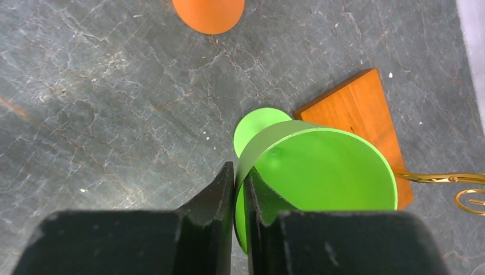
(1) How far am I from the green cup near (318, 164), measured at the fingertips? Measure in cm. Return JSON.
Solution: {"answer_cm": 4.9}
